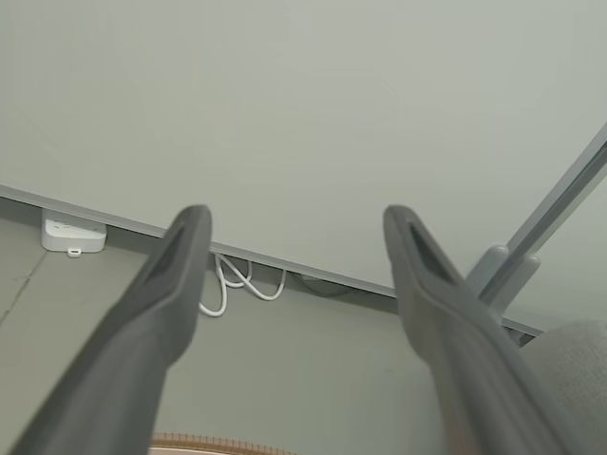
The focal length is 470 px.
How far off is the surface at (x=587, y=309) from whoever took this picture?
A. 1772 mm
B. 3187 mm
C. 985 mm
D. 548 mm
C. 985 mm
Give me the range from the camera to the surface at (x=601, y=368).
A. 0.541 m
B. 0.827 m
A. 0.541 m
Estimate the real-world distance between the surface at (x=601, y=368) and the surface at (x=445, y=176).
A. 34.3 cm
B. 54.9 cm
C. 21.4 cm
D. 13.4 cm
A. 34.3 cm
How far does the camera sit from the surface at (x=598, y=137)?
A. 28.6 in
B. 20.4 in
A. 28.6 in
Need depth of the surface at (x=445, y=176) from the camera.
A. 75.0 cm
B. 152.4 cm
A. 75.0 cm
